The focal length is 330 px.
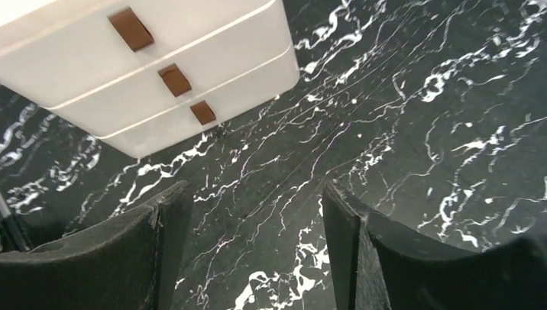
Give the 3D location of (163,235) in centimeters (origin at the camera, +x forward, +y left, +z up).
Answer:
(11.0, 3.7, -2.7)

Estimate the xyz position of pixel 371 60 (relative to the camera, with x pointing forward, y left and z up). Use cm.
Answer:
(44.4, -13.2, 12.7)

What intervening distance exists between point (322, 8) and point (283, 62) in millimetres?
158

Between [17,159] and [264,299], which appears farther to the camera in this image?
[17,159]

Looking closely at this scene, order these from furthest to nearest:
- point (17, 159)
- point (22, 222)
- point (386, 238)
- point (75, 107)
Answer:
point (17, 159), point (22, 222), point (75, 107), point (386, 238)

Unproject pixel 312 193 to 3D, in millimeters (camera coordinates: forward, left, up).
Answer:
(400, -47, -46)

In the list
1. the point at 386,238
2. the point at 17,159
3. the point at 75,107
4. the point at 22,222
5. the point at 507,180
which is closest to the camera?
the point at 386,238

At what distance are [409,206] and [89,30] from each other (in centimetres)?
35.6

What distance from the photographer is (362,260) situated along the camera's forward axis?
8.8cm

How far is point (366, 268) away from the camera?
0.09 metres

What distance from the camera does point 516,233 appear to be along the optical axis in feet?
1.12

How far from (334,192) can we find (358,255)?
4.0 centimetres

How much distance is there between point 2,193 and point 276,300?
17.63 inches

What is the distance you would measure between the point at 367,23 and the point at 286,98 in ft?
0.53

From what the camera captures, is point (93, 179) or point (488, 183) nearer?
point (488, 183)

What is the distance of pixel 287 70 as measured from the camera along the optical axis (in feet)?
1.36

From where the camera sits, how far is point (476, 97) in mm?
397

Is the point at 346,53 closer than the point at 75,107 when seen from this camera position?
No

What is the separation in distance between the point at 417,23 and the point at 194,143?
0.35 m

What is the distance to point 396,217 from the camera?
0.37 metres

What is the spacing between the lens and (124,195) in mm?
452

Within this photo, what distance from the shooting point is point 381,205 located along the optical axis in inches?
14.88

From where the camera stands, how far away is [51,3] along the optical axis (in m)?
0.23
